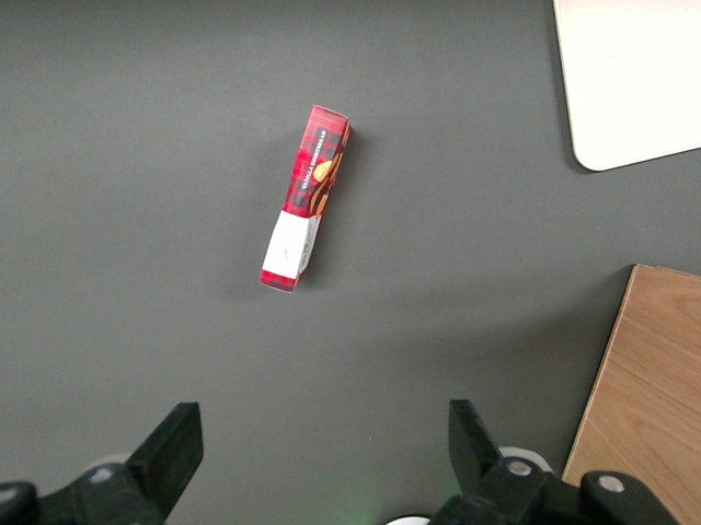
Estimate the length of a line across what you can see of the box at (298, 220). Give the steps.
True span ≈ 21.1 cm
Edge pixels: (277, 289), (333, 112)
Span in the image = √((333 − 277)² + (289 − 112)²) = 186 px
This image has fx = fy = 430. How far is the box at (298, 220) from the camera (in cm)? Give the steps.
Depth = focal length × true span / span in the image = 430 × 21.1 / 186 = 48.8 cm
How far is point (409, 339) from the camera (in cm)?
61.8
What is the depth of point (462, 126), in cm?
56.0
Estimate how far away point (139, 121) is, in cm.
56.4
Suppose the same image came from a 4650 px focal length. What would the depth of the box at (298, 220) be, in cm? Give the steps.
Depth = focal length × true span / span in the image = 4650 × 21.1 / 186 = 527.5 cm
